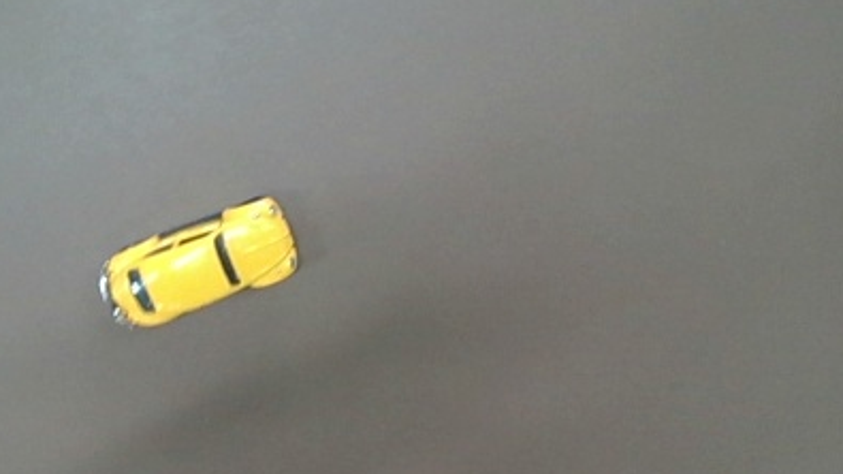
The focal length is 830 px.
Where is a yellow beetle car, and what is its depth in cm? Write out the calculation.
Location: (188, 267)
Endpoints: (105, 299), (292, 231)
Apparent size = √((292 - 105)² + (299 - 231)²) = 199 px
Actual size ≈ 11.1 cm
Distance = focal length × actual size / apparent size = 830 × 11.1 / 199 = 46.3 cm
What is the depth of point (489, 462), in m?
0.534
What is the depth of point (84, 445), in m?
0.501
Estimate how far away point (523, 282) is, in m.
0.505
